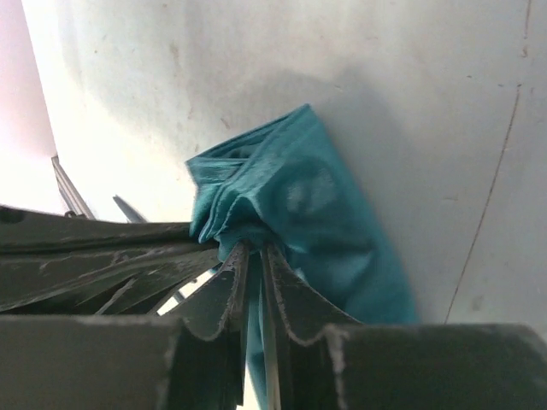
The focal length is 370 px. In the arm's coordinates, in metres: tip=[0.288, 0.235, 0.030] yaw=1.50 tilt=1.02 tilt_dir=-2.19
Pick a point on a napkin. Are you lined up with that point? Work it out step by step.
Napkin: at (304, 196)
Going straight down, the gripper lands at: (290, 234)
Offset right in the picture: about 0.022 m
Offset up in the picture: about 0.029 m
Picture right, in the arm's axes = (cos(yaw), sin(yaw)) = (cos(1.50), sin(1.50)) = (0.071, 0.997)
Picture up, in the arm's axes = (-sin(yaw), cos(yaw)) = (-0.997, 0.071)
Move = offset right * picture right + offset up * picture up = 0.022 * (0.071, 0.997) + 0.029 * (-0.997, 0.071) = (-0.027, 0.024) m
New position = tip + move = (0.288, 0.235) + (-0.027, 0.024) = (0.261, 0.259) m
Distance to move = sqrt((-0.027)^2 + 0.024^2) = 0.036 m
Lined up (within 0.02 m)? 0.036 >= 0.02, so no
